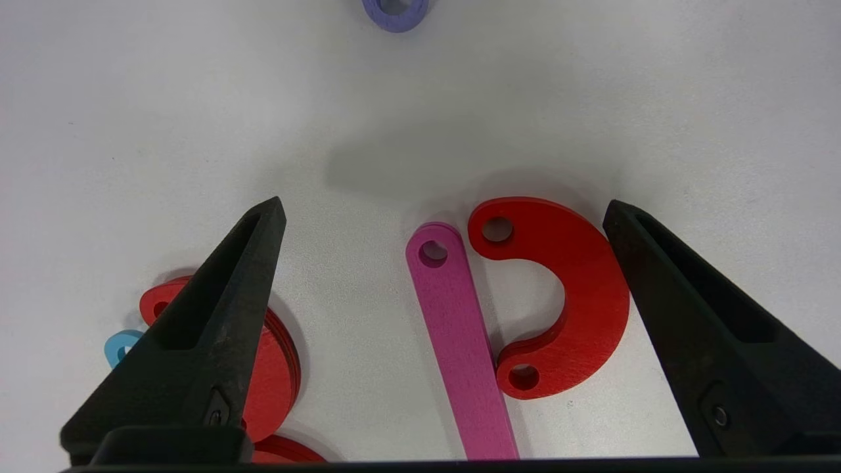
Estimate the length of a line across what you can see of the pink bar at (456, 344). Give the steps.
True size: about 1.9 cm
Edges: (434, 351), (488, 336)
Size in the image = sqrt((488 - 434)^2 + (351 - 336)^2) = 56 px
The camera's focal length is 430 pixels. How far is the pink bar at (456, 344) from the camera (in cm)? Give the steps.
Depth = focal length * true size / size in the image = 430 * 1.9 / 56 = 14.6 cm
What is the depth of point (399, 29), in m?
0.12
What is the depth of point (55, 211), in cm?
15.8
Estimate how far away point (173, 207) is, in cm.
15.0
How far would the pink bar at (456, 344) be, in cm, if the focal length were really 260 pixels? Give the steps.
Depth = focal length * true size / size in the image = 260 * 1.9 / 56 = 8.8 cm
